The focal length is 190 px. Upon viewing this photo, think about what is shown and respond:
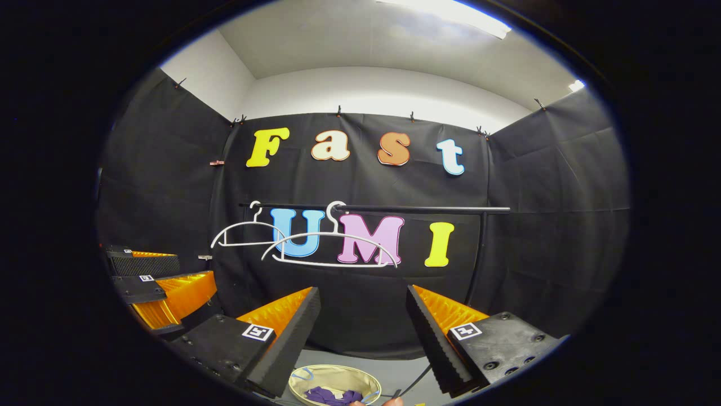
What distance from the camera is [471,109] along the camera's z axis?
3.965ft

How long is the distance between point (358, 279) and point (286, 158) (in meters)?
0.92

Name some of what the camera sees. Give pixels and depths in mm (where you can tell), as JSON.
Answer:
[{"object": "crumpled purple garment", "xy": [329, 397]}, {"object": "black rail", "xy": [439, 210], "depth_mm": 365}, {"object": "round beige laundry hamper", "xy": [338, 371]}]

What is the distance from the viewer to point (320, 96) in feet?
3.92

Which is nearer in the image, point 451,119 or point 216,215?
point 216,215

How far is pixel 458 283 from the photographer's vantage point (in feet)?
3.07

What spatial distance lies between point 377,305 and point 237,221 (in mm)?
1037

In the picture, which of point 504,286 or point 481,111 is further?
point 481,111

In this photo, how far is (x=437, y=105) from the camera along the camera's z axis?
1.20m

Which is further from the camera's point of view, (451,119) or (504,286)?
(451,119)

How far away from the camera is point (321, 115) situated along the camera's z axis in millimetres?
1074

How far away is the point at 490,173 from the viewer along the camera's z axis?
1015mm

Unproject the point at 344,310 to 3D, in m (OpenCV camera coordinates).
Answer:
(-0.103, 0.686, 0.899)

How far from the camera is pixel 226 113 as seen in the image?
102.2 centimetres

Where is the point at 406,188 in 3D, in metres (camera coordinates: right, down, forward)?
(0.255, -0.123, 1.003)

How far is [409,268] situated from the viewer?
0.94 m

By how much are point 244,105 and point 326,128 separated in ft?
3.03

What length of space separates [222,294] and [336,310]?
0.83 metres
